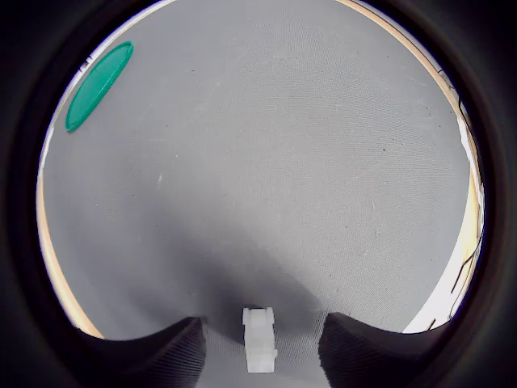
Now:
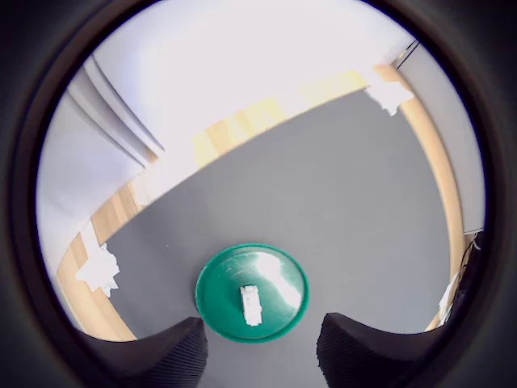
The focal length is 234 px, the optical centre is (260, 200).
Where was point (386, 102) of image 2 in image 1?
out of view
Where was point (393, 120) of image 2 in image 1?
out of view
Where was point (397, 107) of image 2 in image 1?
out of view
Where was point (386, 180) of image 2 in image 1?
out of view
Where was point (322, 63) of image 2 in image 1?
out of view
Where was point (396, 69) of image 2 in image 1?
out of view
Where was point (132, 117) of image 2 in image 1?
out of view
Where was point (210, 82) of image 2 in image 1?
out of view
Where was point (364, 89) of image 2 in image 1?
out of view
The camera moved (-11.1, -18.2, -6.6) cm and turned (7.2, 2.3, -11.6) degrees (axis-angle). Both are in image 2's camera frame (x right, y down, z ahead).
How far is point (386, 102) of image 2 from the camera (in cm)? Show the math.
Match in image 1: out of view, so can't triangulate
Depth by eye: about 19.6 cm
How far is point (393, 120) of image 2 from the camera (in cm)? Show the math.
Match in image 1: out of view, so can't triangulate
Depth by eye: about 19.3 cm
